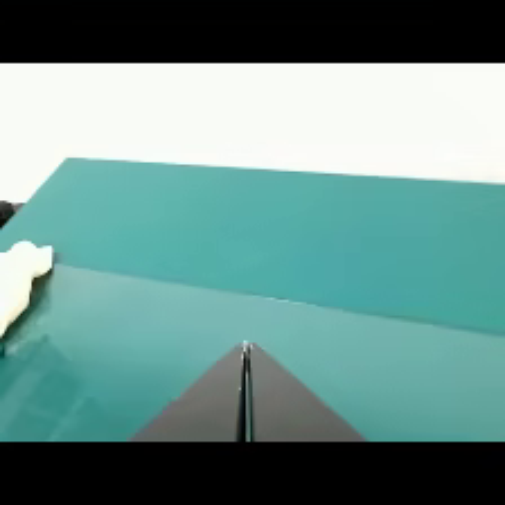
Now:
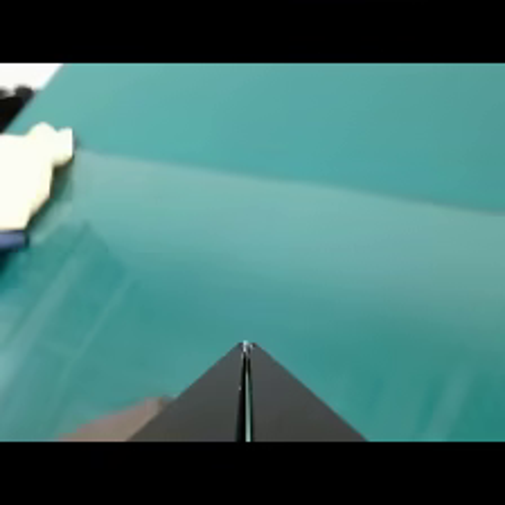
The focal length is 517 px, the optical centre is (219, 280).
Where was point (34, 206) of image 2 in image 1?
[13, 316]
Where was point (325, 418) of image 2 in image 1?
on the gripper
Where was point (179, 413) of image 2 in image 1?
on the gripper
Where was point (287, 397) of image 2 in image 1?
on the gripper
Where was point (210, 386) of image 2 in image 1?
on the gripper
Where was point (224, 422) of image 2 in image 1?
on the gripper
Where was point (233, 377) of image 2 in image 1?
on the gripper
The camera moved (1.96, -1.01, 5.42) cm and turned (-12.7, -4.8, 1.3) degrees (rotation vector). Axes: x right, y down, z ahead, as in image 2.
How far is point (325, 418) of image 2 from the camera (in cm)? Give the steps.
Match in image 1: it moves with the camera, so can't triangulate
Estimated depth ~ 11.3 cm
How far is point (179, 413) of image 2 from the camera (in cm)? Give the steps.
Match in image 1: it moves with the camera, so can't triangulate
Estimated depth ~ 11.5 cm
